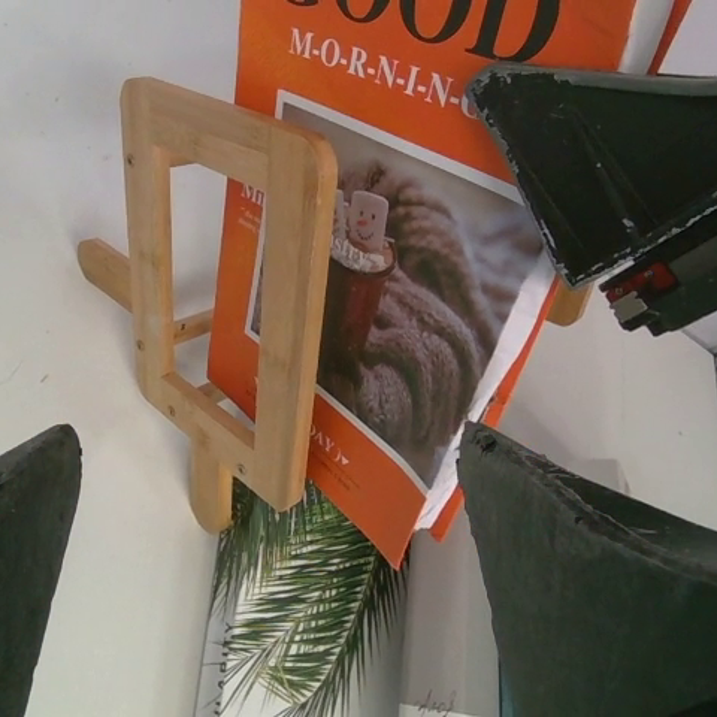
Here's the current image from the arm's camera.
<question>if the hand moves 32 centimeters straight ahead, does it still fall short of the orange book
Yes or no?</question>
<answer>no</answer>
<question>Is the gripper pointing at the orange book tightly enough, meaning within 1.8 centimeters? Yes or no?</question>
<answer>no</answer>
